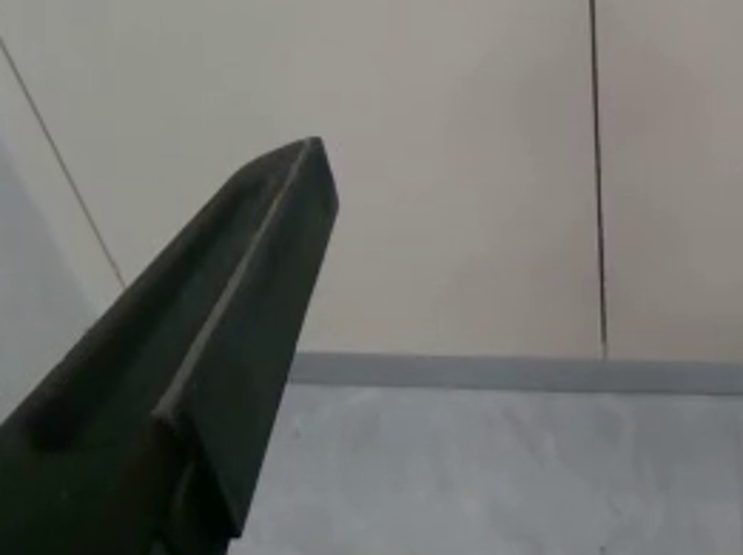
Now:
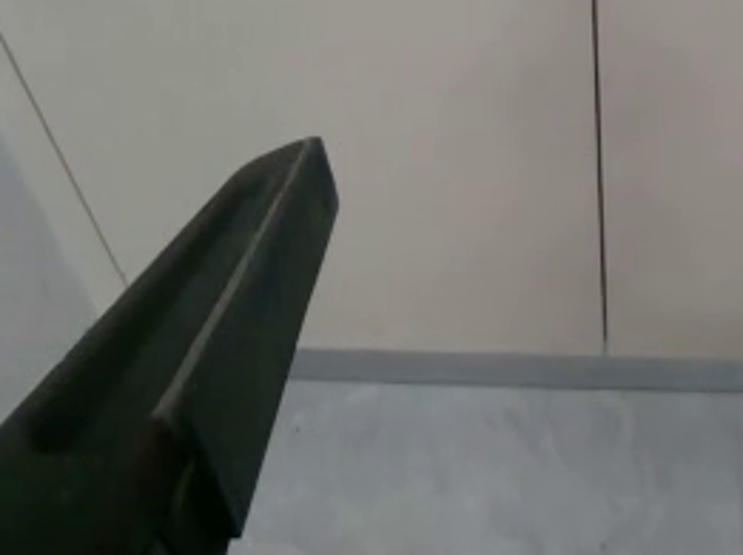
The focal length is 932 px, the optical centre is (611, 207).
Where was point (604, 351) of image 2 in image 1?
[604, 355]
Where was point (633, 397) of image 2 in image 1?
[632, 399]
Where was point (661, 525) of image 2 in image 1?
[661, 527]
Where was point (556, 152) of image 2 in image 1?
[554, 155]
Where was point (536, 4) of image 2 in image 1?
[534, 8]
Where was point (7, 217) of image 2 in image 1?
[7, 222]
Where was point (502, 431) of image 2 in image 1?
[501, 434]
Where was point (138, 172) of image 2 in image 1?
[137, 176]
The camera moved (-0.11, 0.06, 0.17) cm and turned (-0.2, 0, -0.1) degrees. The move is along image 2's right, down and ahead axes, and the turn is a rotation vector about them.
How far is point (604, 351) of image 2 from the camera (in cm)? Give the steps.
Match in image 1: (604, 355)
Lens distortion: small
With the camera's turn undone = (604, 355) rotated by (0.2, 0, 0.1) degrees = (604, 352)
Parallax in y = 352 − 351 = 1 px, too small to triangulate
Depth ≈ 78.6 cm
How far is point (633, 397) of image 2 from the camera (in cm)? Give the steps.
Match in image 1: (632, 399)
Lens distortion: small
With the camera's turn undone = (632, 399) rotated by (0.2, 0, 0.1) degrees = (632, 396)
Parallax in x = 632 − 633 = -1 px, too small to triangulate
Depth ≈ 87.8 cm
